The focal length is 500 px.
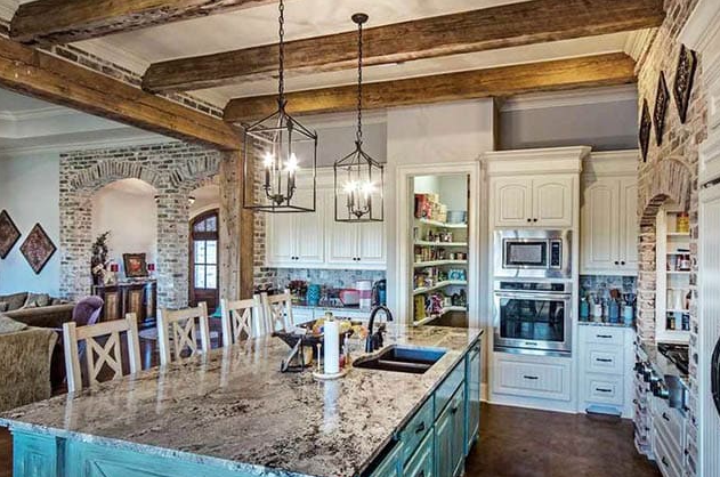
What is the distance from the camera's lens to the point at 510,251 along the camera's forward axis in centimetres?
491

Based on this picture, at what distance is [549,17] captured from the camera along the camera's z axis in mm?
3299

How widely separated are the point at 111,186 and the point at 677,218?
9092mm

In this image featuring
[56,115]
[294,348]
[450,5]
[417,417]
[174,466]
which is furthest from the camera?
[56,115]

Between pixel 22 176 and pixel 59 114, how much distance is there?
6.45 feet

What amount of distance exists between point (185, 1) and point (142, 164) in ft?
15.9

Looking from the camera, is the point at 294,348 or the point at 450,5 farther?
the point at 450,5

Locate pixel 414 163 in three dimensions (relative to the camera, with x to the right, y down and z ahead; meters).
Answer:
(0.60, -0.81, 5.37)

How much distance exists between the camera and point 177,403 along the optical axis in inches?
86.7

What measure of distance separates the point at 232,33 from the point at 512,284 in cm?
342

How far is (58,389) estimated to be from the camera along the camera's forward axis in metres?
5.11

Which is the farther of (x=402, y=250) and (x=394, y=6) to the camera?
(x=402, y=250)

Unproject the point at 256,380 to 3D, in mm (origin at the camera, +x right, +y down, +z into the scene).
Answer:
(-528, 723, 2576)

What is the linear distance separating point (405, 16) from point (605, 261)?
120 inches

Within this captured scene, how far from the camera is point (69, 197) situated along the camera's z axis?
25.4 ft

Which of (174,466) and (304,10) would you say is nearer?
(174,466)

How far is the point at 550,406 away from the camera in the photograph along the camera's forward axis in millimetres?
4849

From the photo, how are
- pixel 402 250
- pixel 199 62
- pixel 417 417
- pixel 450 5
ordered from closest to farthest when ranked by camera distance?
pixel 417 417 < pixel 450 5 < pixel 199 62 < pixel 402 250

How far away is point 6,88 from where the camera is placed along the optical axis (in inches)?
143

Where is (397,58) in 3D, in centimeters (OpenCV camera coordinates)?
(29, -137, 376)

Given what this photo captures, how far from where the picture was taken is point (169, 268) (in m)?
7.38

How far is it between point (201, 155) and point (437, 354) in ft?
16.2

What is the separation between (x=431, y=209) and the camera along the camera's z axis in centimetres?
599
